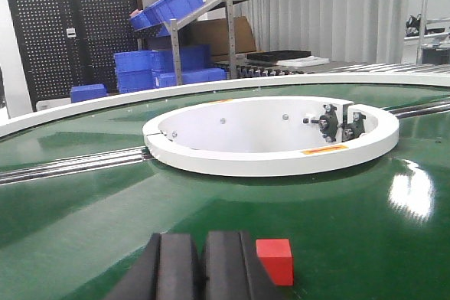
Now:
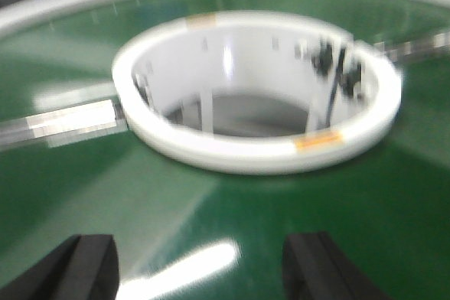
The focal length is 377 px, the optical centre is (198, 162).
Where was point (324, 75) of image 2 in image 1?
[332, 134]
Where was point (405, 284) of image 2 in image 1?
[419, 235]
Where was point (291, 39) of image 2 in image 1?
[299, 110]
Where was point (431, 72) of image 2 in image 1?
[428, 119]
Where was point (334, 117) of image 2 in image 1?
hidden
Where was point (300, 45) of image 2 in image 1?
[307, 113]
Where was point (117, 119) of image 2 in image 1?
[144, 158]
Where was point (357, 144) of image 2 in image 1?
[360, 151]
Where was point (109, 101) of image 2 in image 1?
[138, 147]
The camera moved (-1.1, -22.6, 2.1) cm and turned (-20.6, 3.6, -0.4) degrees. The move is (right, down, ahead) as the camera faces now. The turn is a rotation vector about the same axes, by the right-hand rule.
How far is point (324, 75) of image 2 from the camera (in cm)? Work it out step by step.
Same point in image 1: (332, 134)
Lens distortion: small
With the camera's turn undone = (332, 134) rotated by (20.6, -3.6, 0.4) degrees = (318, -9)
Shift in y = -9 - 75 = -84 px
Pixels from centre = -9 - 162 = -171 px
Depth = (focal length * move down - pixels from centre * move ahead) / shift = (377 * (-22.6) - (-171) * 2.1) / (-84) = (-8520.2 - (-359.1)) / (-84) = -8161.1 / (-84) = 97.2 cm
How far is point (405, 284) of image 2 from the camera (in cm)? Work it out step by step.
Same point in image 1: (419, 235)
Lens distortion: small
With the camera's turn undone = (419, 235) rotated by (20.6, -3.6, 0.4) degrees = (387, 99)
Shift in y = 99 - 284 = -185 px
Pixels from centre = 99 - 162 = -63 px
Depth = (focal length * move down - pixels from centre * move ahead) / shift = (377 * (-22.6) - (-63) * 2.1) / (-185) = (-8520.2 - (-132.3)) / (-185) = -8387.9 / (-185) = 45.3 cm
